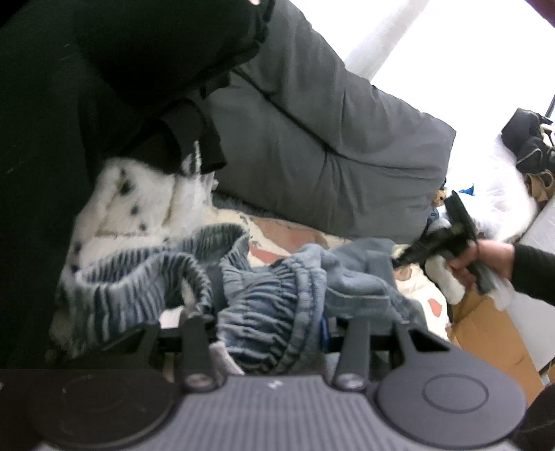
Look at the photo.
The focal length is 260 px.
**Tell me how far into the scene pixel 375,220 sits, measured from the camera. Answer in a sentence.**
The z-distance from the camera to pixel 375,220 is 628 mm.

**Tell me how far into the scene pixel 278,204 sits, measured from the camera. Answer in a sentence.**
The z-distance from the camera to pixel 278,204 is 532 mm.

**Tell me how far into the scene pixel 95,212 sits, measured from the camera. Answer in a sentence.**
The z-distance from the camera to pixel 95,212 is 135 mm.

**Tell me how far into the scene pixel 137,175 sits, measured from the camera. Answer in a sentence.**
The z-distance from the camera to pixel 137,175 is 152 mm.

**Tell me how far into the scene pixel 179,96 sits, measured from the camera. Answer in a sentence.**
The z-distance from the camera to pixel 179,96 is 153 mm.

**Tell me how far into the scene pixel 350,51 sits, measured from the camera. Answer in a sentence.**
The z-distance from the camera to pixel 350,51 is 457 mm.

